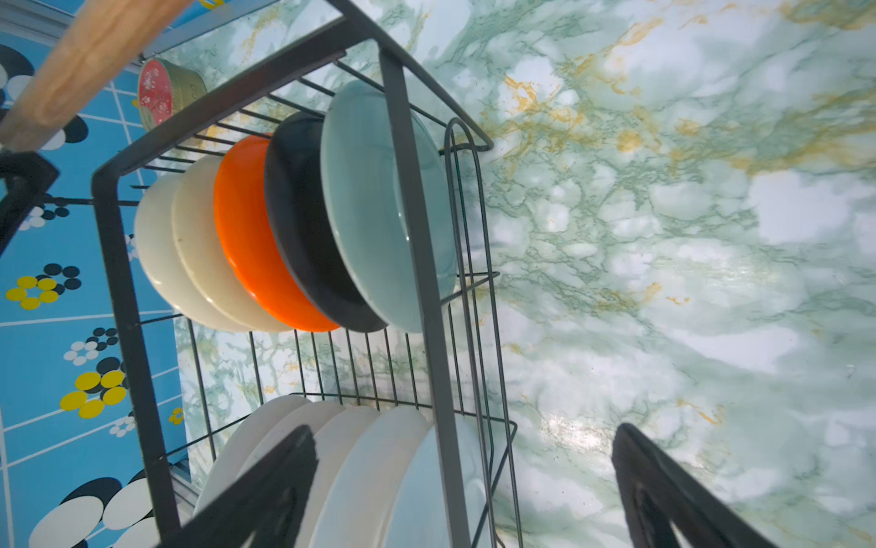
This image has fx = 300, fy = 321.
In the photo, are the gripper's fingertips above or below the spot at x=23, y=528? above
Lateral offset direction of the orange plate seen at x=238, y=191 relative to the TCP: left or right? left
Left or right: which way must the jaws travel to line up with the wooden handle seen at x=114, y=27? left
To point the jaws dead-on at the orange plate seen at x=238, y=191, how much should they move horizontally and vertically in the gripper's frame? left: 0.135 m, up: 0.042 m
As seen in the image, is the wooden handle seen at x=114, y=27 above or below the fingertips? above
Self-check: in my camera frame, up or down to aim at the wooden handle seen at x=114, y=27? up
